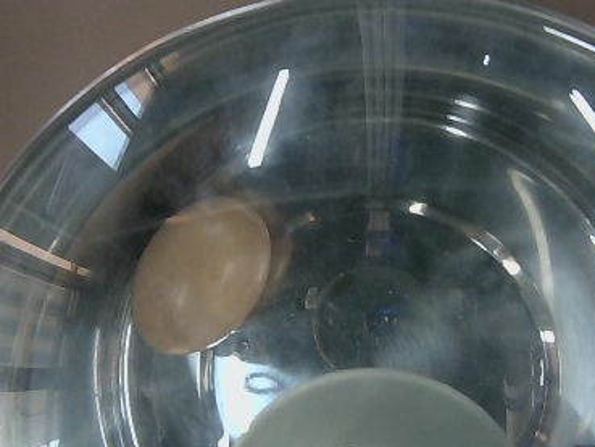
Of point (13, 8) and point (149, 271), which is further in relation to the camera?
point (13, 8)

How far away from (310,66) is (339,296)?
0.10 m

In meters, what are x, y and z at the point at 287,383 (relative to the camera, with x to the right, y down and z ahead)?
(-0.004, 0.061, 0.285)

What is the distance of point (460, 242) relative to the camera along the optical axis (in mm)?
268

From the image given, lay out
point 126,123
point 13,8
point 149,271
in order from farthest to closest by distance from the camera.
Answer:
point 13,8, point 149,271, point 126,123

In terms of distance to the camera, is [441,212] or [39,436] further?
[441,212]

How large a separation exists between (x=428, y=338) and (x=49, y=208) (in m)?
0.14

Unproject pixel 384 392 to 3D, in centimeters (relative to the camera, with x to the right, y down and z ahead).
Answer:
(2.0, 3.8, 16.7)

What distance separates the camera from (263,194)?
0.817 feet

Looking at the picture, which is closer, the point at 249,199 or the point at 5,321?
the point at 5,321

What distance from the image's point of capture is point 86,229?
214mm

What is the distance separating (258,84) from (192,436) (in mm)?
128

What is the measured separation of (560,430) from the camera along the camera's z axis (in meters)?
0.26

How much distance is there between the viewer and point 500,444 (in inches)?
6.41

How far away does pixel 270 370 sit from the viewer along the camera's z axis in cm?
27.8

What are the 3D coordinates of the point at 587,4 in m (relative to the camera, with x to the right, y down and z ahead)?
(0.121, -0.092, 0.302)

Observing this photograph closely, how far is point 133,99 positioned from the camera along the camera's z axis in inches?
7.79

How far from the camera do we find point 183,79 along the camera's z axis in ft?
0.66

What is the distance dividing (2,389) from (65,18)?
7.12 inches

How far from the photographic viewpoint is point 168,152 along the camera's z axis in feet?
0.71

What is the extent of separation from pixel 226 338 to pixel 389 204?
7.4 centimetres

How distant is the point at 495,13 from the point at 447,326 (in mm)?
127

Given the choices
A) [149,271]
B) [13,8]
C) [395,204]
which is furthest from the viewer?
[13,8]
